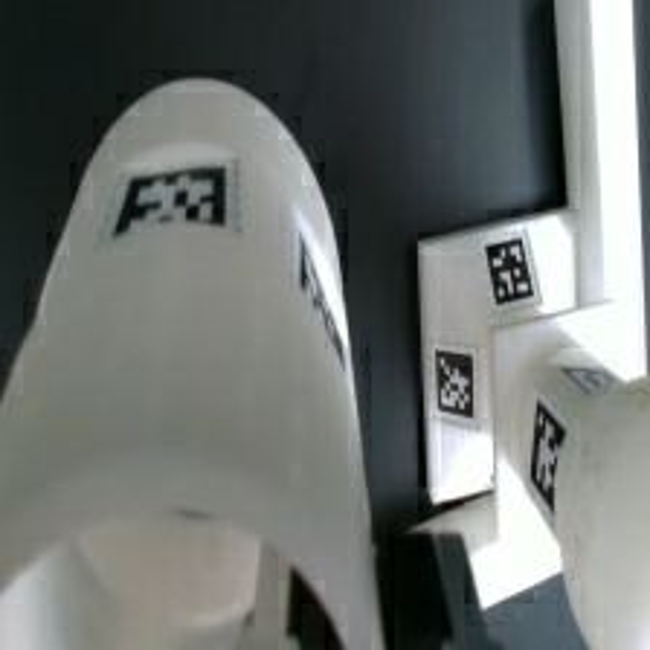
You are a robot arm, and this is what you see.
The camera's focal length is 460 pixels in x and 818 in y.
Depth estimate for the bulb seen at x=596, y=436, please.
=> 0.151 meters from the camera.
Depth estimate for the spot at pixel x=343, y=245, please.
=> 0.251 meters from the camera.
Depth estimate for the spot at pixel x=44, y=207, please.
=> 0.235 meters from the camera.
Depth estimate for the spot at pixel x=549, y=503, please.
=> 0.181 meters from the camera.
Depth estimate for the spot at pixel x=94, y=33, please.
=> 0.227 meters from the camera.
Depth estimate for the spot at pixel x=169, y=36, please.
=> 0.230 meters from the camera.
